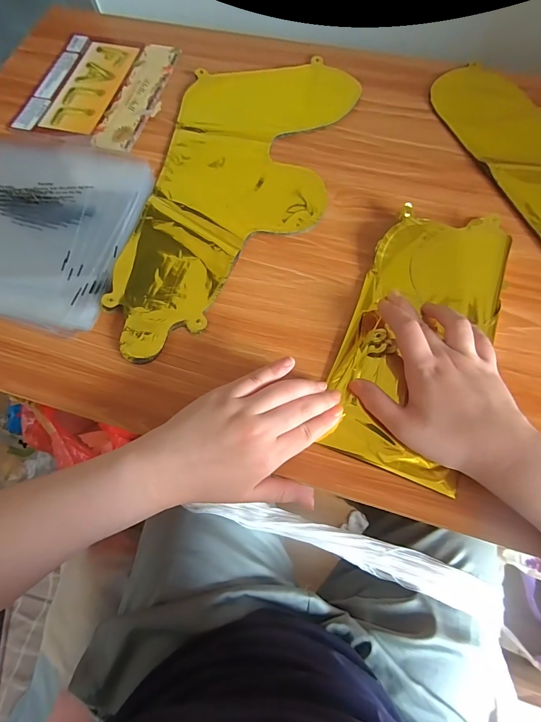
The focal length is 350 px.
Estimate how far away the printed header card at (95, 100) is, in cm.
46.0
